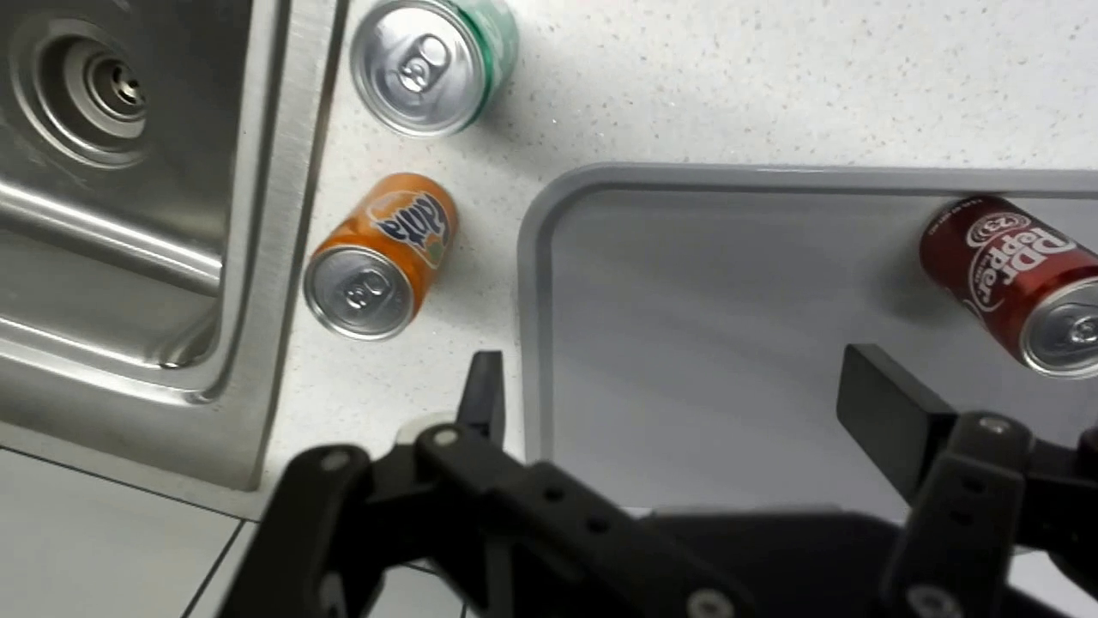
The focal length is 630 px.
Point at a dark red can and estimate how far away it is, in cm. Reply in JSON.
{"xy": [1000, 258], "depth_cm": 30.6}
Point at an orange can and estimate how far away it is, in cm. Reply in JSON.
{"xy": [371, 271], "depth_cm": 29.5}
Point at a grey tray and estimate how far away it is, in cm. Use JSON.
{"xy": [707, 273], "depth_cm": 39.4}
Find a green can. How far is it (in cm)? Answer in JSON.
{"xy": [436, 45], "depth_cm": 24.3}
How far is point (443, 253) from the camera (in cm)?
35.1
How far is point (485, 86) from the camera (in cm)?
25.4
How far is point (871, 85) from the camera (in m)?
0.336
